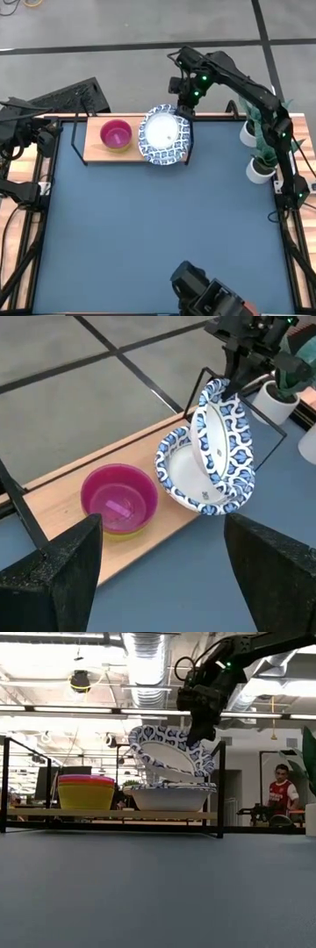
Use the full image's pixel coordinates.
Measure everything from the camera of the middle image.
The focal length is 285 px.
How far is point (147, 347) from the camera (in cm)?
223.4
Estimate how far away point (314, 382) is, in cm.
62.4
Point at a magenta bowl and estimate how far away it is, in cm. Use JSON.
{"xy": [118, 499], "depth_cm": 46.7}
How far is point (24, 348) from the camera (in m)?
1.958
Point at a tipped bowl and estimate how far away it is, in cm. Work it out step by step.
Location: (220, 434)
Endpoints: (211, 380), (230, 497)
Apparent span = √((230 - 211)² + (497 - 380)²) = 119 px
Physical span ≈ 19.8 cm
Distance = focal length × physical span / apparent span = 285 × 19.8 / 119 = 47.4 cm
